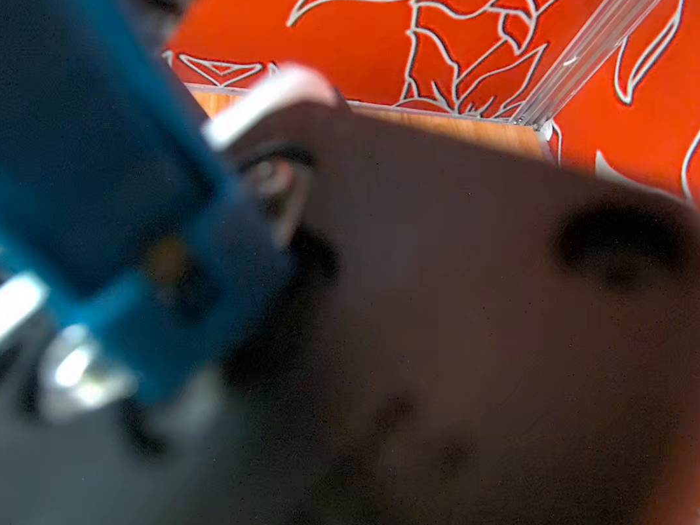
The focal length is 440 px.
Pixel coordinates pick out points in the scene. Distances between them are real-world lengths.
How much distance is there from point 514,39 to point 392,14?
17.9cm

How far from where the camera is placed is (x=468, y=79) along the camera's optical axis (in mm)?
640

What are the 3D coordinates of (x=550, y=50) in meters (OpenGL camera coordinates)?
(0.278, 0.281, -0.608)

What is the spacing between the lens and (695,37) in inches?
18.98

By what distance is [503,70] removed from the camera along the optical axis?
631mm

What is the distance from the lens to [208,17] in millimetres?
499

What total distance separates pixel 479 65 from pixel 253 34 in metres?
0.321

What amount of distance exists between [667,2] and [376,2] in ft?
1.102

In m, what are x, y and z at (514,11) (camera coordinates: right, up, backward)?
(0.208, 0.302, -0.546)

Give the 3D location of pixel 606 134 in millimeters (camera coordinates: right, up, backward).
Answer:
(336, 162, -594)

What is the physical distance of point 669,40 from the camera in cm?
50.9

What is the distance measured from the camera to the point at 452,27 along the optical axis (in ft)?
1.826

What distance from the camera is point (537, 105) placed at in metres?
0.671

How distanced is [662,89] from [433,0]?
28.2 centimetres

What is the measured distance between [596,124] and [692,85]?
12.4 centimetres

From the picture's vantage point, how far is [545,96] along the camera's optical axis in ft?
2.159

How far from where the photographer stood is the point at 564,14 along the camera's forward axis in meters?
0.558
